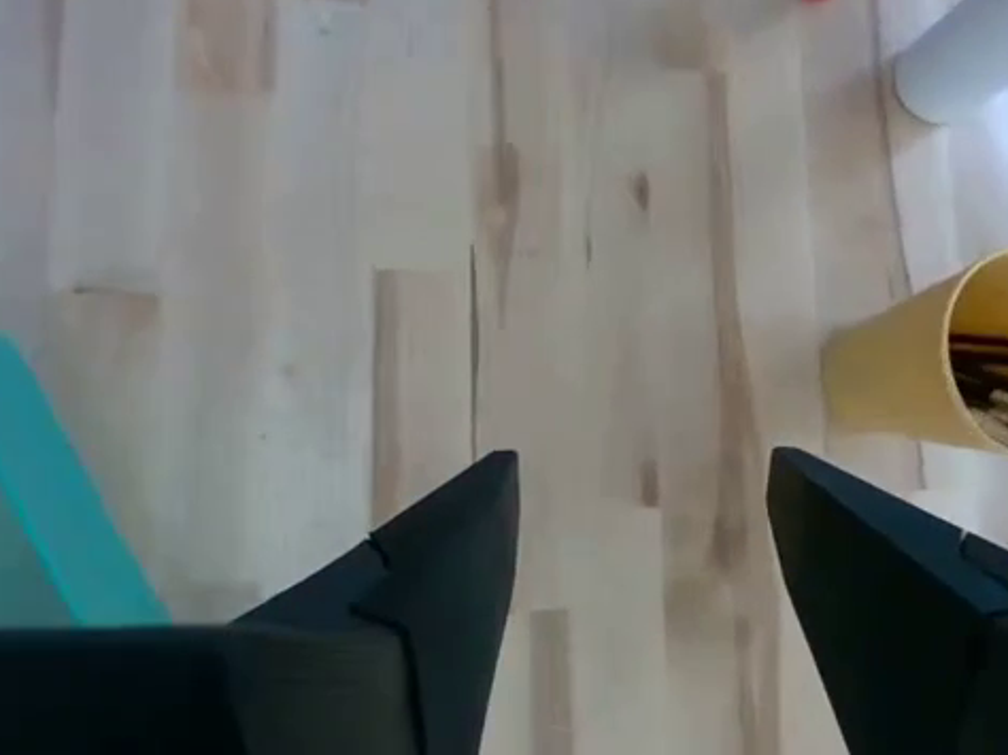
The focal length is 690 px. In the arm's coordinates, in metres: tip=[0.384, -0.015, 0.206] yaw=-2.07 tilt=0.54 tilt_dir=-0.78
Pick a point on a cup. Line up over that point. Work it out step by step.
Cup: at (896, 368)
Going straight down, the gripper lands at: (539, 477)
Gap right in the picture ≈ 0.140 m
Gap up in the picture ≈ 0.044 m
Picture right, in the arm's axes = (cos(yaw), sin(yaw)) = (cos(-2.07), sin(-2.07)) = (-0.479, -0.878)
Picture up, in the arm's axes = (-sin(yaw), cos(yaw)) = (0.878, -0.479)
Move = gap right · picture right + gap up · picture up = 0.140 · (-0.479, -0.878) + 0.044 · (0.878, -0.479) = (-0.028, -0.144) m
Goal = tip + move = (0.384, -0.015) + (-0.028, -0.144) = (0.356, -0.159) m
Length of the move = √((-0.028)² + (-0.144)²) = 0.147 m
Lined up to begin with (within 0.02 m)? 0.147 ≥ 0.02, so no
